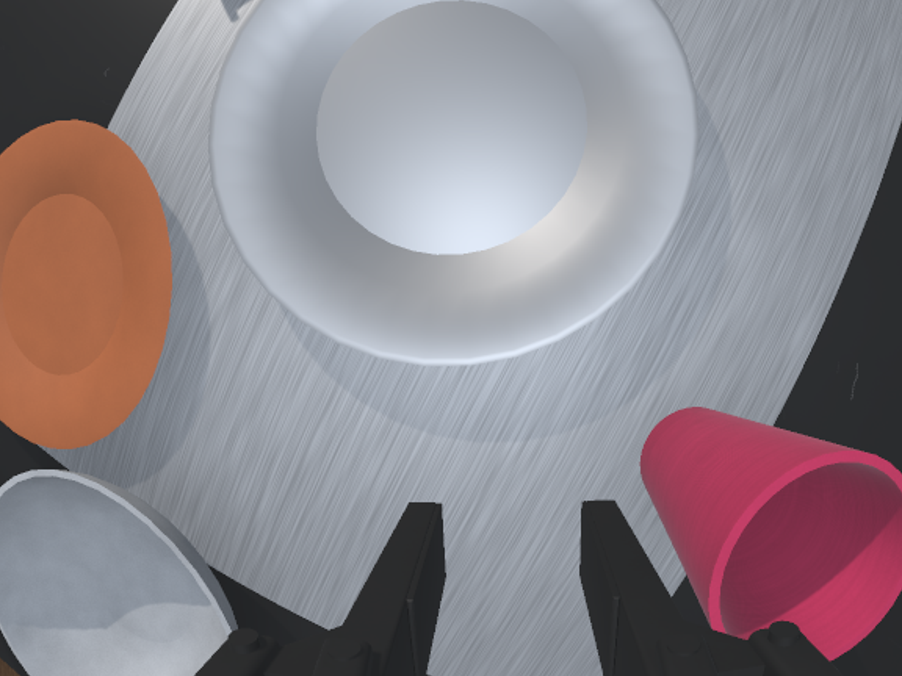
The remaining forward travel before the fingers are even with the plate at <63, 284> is 9.5 cm.
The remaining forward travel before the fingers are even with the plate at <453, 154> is 10.2 cm.
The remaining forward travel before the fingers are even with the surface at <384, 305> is 9.0 cm.
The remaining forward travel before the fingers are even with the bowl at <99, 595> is 9.2 cm.
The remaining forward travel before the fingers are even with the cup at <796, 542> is 4.7 cm.
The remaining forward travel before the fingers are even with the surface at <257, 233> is 8.5 cm.
